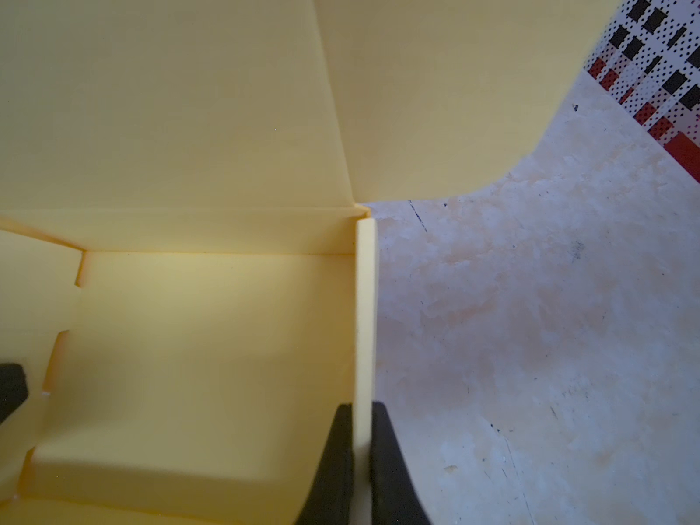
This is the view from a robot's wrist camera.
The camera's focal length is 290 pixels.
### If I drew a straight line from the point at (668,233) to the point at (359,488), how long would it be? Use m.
0.425 m

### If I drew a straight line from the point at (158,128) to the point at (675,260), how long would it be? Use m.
0.443 m

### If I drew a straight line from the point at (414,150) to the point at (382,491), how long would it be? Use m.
0.069 m

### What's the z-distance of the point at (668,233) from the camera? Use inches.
12.3 in

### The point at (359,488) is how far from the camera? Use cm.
7.4 cm

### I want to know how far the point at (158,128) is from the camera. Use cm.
6.1 cm

